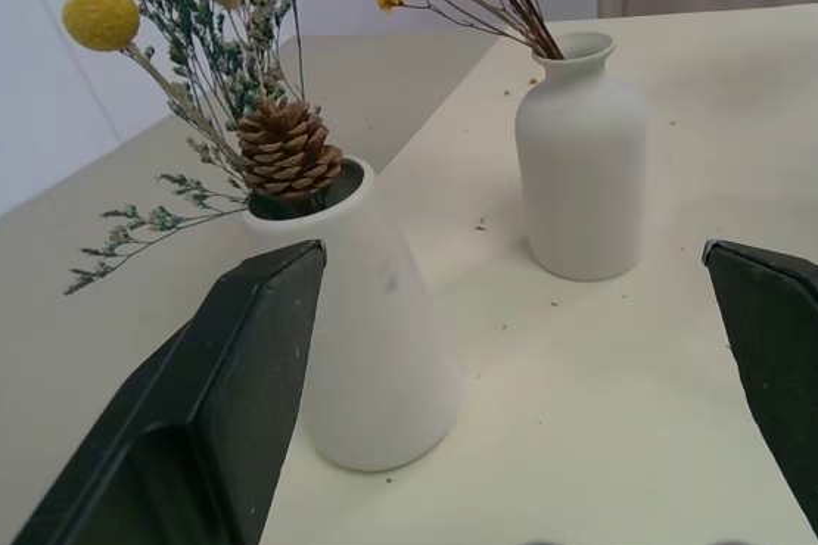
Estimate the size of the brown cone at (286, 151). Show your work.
True span ~ 3.8 cm
Edges: (261, 101), (308, 196)
Span in pixels = sqrt((308 - 261)**2 + (196 - 101)**2) = 106 px
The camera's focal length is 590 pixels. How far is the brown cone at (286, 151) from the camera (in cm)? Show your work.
Distance = focal length * true span / span in pixels = 590 * 3.8 / 106 = 21.2 cm
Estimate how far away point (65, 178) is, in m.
0.63
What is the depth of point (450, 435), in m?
0.29
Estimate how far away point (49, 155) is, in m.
0.60
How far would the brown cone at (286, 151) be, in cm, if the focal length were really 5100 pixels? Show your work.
Distance = focal length * true span / span in pixels = 5100 * 3.8 / 106 = 182.8 cm
